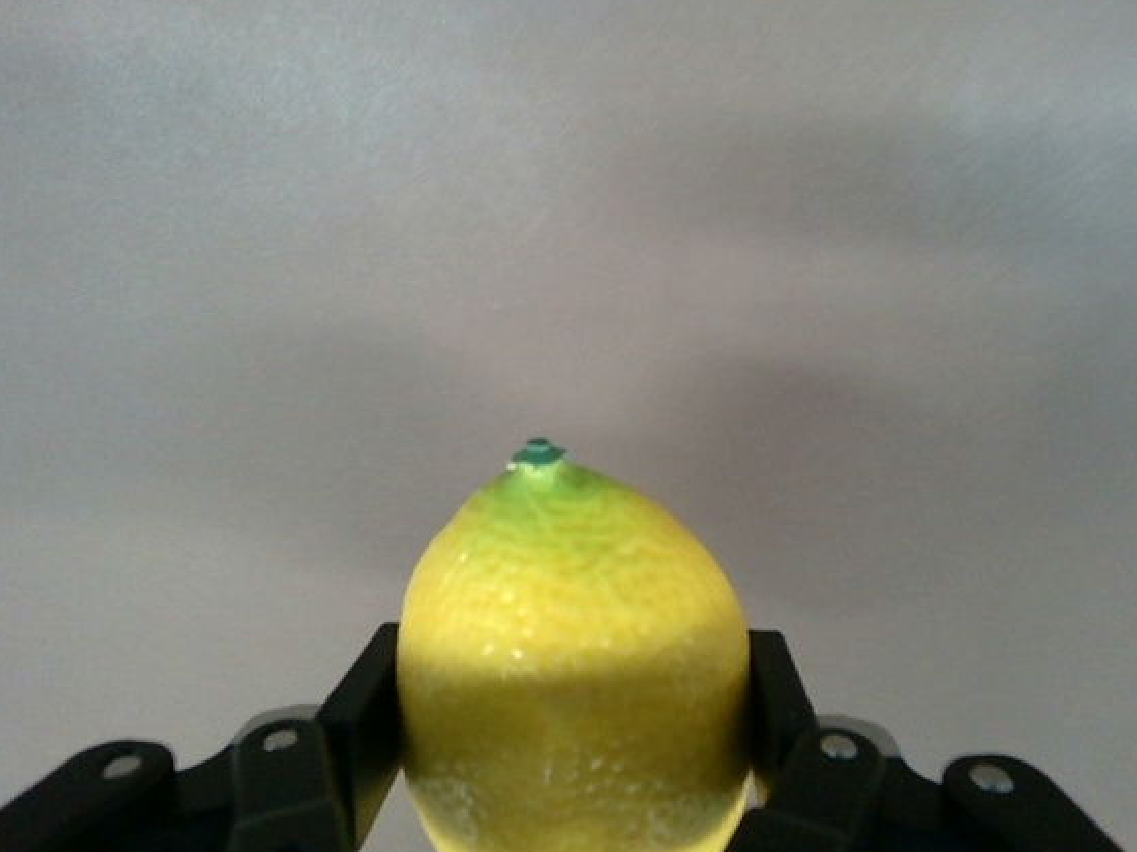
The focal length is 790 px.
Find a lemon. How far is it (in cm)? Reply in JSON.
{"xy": [572, 633], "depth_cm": 12.0}
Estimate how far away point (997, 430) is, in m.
0.239
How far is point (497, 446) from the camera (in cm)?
24.6
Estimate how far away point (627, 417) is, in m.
0.242
